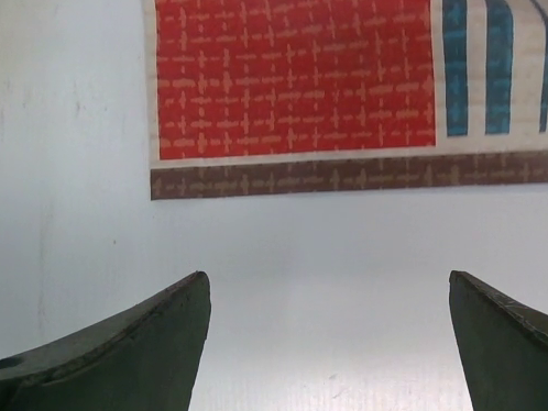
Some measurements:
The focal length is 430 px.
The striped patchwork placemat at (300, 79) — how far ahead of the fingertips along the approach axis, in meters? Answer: around 0.136 m
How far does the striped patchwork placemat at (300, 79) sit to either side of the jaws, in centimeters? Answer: 1.6 cm left
